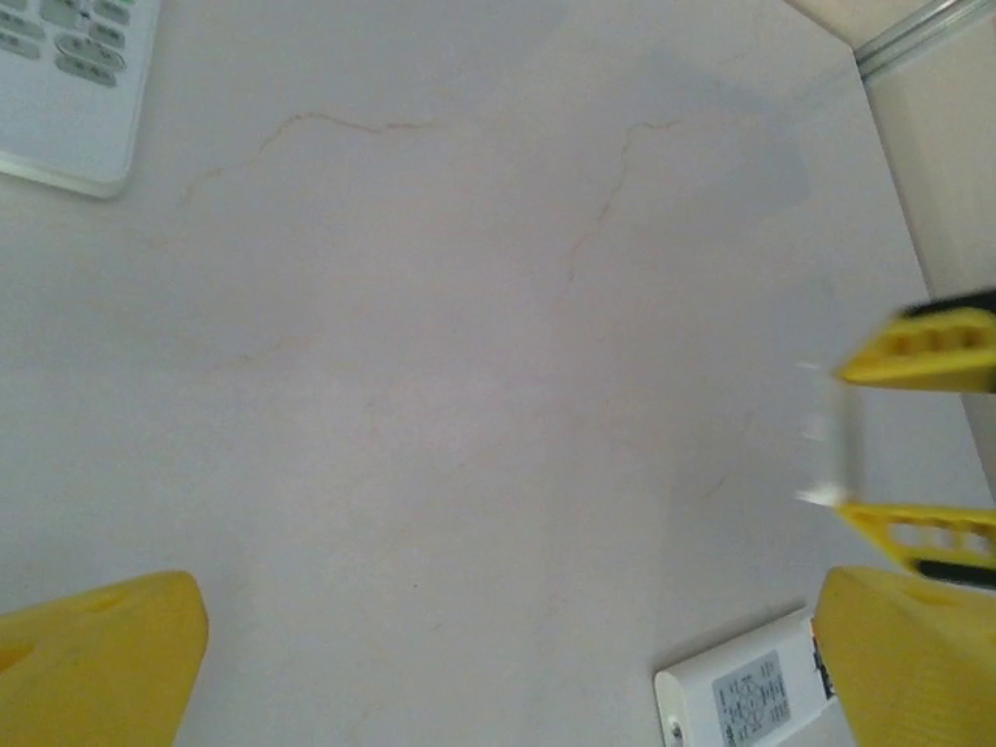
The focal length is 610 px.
<question>Hit the white remote control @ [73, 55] sideways toward the nearest side edge of the frame. Which way is that, right or left?</question>
<answer>left</answer>
<question>If the arm jogs its gripper a bit to the left in the camera image, does that move it away from or toward the white remote control?</question>
<answer>toward</answer>
